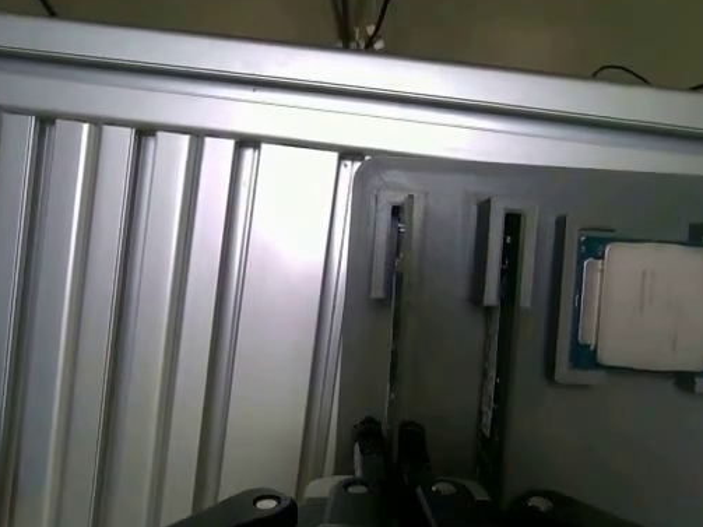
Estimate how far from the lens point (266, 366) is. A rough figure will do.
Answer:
21 cm
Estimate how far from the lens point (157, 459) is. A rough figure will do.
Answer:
21 cm
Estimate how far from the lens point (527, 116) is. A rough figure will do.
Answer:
21 cm
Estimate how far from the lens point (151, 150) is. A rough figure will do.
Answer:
21 cm
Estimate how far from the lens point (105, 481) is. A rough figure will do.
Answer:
21 cm
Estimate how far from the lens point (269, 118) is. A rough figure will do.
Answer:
21 cm
